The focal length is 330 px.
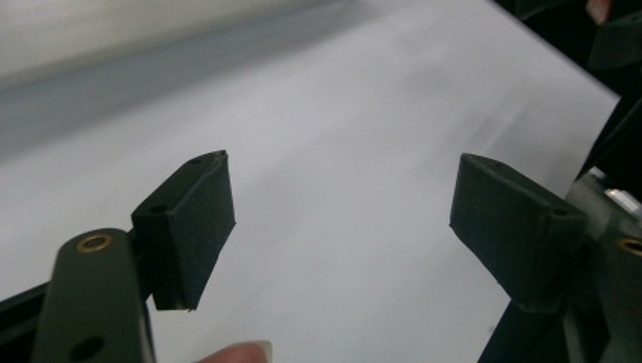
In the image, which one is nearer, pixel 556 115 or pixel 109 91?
pixel 109 91

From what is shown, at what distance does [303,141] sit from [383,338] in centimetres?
14.6

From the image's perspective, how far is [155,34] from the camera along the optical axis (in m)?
0.243

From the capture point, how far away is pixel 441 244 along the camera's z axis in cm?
24.5

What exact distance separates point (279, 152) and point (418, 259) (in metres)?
0.126

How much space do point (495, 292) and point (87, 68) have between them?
0.326 meters

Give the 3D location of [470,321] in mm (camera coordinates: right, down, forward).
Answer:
(100, 94, 220)

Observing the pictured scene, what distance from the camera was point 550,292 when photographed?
76 mm

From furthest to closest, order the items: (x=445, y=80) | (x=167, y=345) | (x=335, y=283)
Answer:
(x=445, y=80) > (x=335, y=283) > (x=167, y=345)

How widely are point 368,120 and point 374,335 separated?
172 millimetres

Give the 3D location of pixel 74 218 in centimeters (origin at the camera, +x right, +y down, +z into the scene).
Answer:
(-13.3, 2.0, 17.5)

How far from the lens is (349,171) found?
0.251 meters

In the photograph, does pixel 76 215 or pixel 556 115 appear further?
pixel 556 115

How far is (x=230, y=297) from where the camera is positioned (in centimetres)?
18.1

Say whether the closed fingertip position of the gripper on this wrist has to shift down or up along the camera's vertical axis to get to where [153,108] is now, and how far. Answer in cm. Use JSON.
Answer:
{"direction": "up", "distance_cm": 4.6}

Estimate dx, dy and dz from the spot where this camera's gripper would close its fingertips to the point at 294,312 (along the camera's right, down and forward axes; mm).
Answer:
(-20, 79, 80)

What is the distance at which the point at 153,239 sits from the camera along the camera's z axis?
0.235 ft

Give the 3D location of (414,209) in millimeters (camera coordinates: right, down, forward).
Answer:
(71, 21, 253)

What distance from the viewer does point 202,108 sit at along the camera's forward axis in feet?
0.781

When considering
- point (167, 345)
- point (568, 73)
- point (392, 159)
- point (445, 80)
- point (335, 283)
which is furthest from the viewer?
point (568, 73)

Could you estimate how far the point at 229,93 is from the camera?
0.253 m

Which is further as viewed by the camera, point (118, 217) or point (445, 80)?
point (445, 80)

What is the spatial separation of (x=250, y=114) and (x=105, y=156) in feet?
0.326

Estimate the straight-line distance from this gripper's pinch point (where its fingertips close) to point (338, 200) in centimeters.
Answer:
12.9

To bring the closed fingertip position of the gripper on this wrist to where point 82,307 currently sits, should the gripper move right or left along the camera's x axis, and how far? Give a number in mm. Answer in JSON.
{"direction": "left", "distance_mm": 43}

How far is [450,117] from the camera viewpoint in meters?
0.325

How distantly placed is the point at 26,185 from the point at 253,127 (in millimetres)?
135
